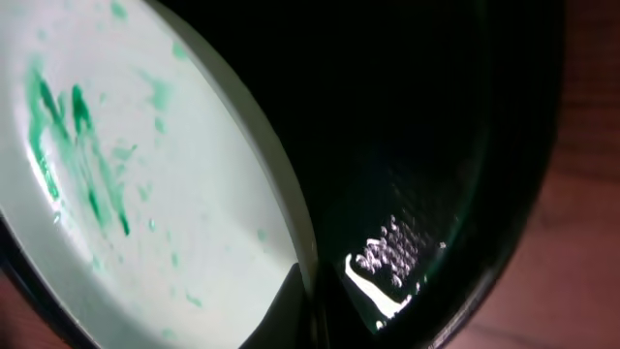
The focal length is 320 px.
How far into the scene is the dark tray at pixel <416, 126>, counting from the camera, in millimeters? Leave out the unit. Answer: 133
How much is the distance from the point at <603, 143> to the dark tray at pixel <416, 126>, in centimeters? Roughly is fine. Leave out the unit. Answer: 7
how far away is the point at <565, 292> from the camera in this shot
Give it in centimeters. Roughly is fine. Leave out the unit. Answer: 13
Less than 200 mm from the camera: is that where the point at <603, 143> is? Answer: yes
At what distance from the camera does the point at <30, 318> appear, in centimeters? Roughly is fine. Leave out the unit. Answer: 26
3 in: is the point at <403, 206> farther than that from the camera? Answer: yes
